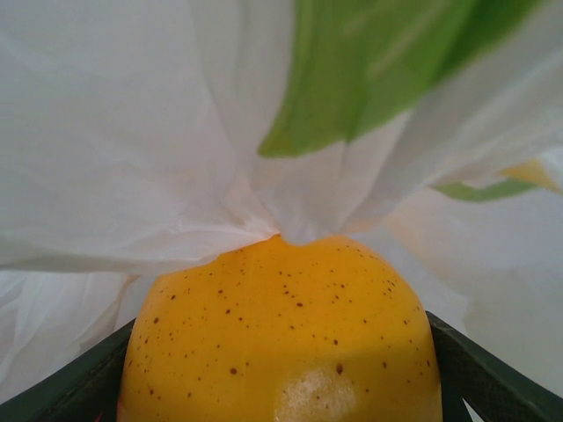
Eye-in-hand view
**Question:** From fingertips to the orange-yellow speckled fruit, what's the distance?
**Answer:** 1.3 in

